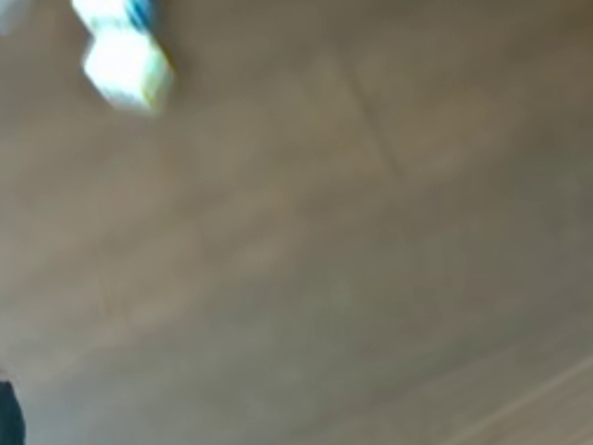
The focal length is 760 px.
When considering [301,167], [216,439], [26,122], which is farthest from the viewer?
[26,122]

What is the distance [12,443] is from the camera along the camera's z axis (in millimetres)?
102

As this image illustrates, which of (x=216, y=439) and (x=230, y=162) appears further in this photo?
(x=230, y=162)

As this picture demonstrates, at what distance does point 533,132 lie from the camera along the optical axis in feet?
1.30

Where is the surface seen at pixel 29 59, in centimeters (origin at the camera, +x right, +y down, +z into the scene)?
(-15.8, -9.8, 46.7)

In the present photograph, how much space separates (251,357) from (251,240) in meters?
0.06

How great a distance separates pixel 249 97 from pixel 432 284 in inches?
5.86

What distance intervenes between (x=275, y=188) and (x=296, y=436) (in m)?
0.13

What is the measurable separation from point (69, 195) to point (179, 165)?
62 millimetres

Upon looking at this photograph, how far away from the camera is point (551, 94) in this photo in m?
0.40

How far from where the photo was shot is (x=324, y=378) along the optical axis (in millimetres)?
374

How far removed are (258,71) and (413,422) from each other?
0.21 m

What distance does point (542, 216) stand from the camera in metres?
0.38

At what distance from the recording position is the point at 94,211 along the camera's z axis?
0.43m

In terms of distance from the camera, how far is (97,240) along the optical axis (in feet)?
1.38

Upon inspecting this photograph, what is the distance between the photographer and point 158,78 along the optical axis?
439 millimetres

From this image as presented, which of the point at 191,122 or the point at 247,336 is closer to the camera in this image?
the point at 247,336

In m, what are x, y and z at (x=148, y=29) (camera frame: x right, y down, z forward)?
(-0.087, -0.116, 0.460)

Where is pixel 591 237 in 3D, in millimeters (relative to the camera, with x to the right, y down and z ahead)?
(149, 8, 371)

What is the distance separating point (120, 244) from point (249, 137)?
0.290 feet

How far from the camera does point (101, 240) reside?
42.0 cm

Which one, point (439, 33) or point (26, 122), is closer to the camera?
point (439, 33)

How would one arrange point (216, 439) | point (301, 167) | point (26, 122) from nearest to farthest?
point (216, 439) → point (301, 167) → point (26, 122)
